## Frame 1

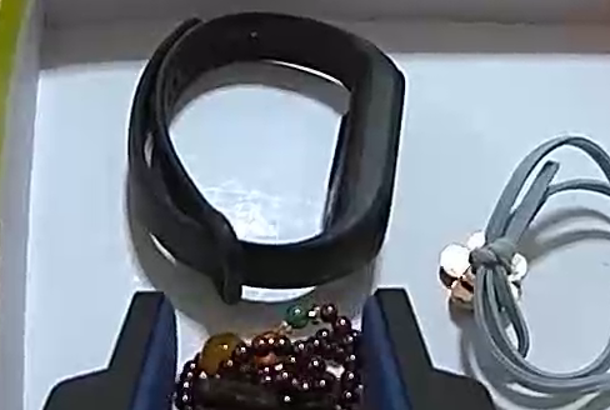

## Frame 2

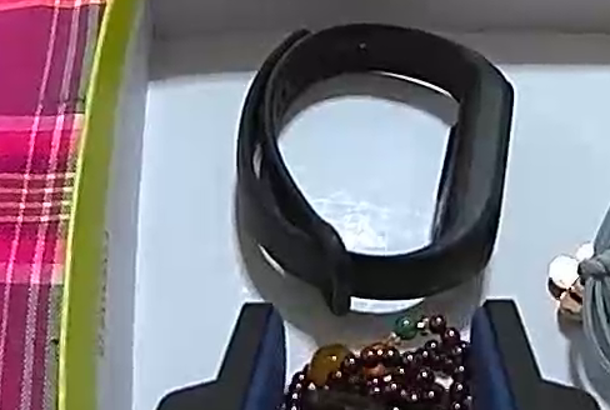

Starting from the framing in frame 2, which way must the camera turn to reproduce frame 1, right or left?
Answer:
right
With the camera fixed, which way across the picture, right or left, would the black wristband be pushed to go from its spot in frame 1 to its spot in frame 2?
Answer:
right
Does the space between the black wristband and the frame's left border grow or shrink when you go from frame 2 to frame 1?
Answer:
shrink
